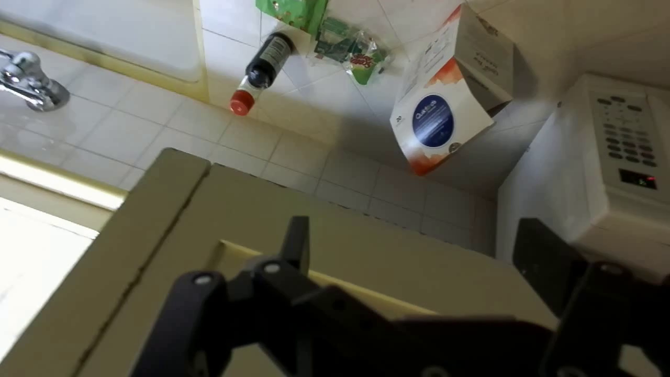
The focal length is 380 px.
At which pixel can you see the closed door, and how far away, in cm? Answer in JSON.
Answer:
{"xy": [392, 256], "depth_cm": 36.1}

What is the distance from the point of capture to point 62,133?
710mm

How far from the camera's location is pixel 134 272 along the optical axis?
294 mm

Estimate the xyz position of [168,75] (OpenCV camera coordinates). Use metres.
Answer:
(-0.355, -0.240, 0.803)

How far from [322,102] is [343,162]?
0.139 meters

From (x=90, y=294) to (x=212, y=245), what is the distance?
9.1 centimetres

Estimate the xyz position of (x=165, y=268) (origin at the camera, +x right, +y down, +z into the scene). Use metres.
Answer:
(-0.135, 0.062, 0.301)

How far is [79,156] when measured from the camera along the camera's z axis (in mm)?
693

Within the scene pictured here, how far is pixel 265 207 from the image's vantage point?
13.83 inches

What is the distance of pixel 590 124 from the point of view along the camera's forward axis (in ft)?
1.566

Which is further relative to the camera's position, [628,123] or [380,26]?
[380,26]

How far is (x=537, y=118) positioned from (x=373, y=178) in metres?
0.318

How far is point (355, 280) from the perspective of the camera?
33.8cm

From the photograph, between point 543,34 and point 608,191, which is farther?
point 543,34

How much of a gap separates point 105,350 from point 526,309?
36.0 cm

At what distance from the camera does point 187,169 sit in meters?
0.354

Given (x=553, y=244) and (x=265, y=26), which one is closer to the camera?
(x=553, y=244)

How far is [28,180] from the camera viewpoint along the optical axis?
69.9 cm

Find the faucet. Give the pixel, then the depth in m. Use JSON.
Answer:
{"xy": [47, 94], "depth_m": 0.706}
